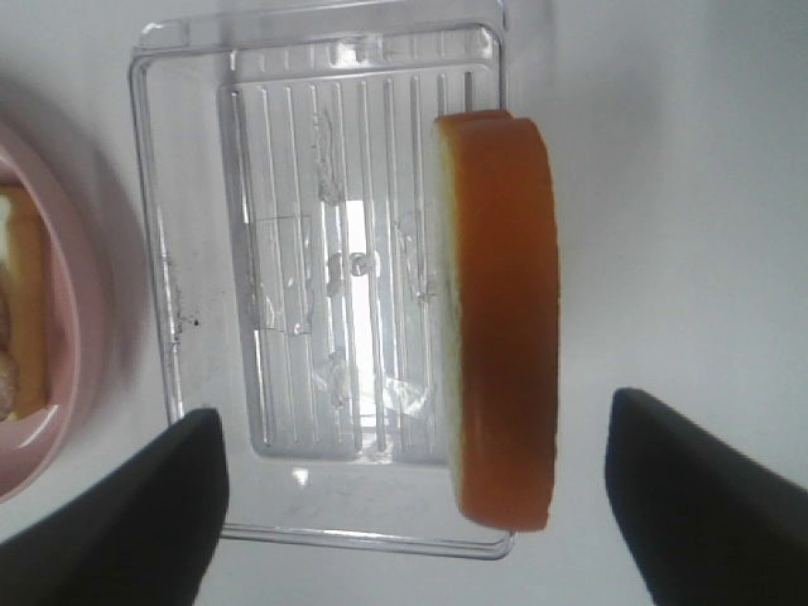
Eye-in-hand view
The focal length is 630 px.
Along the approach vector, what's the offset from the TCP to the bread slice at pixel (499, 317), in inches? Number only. 0.2
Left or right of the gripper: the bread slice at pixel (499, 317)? right
